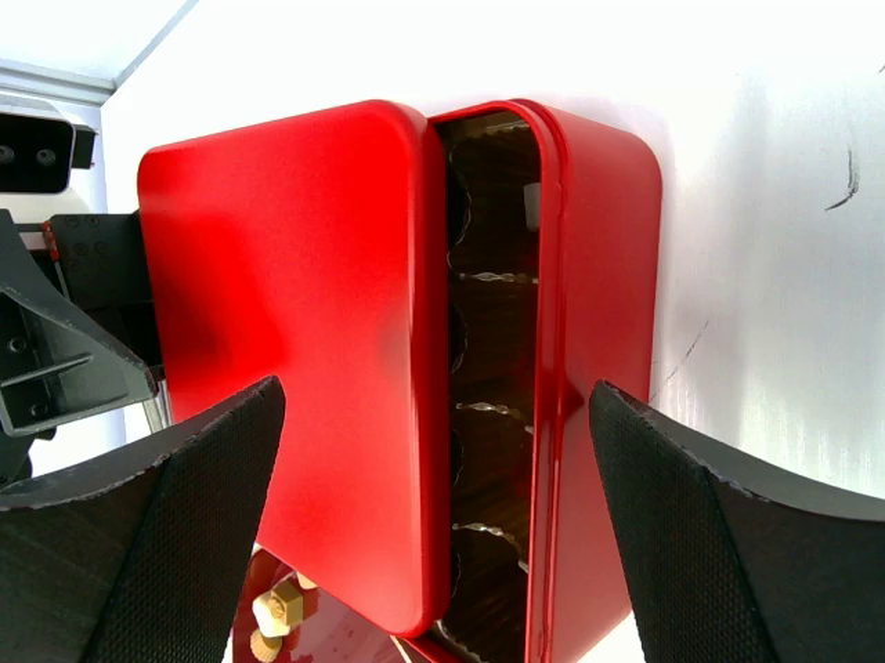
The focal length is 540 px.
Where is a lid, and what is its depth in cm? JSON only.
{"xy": [296, 228], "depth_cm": 17.3}
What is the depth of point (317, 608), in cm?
36.8
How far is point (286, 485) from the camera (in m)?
0.204
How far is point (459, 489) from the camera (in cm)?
17.9
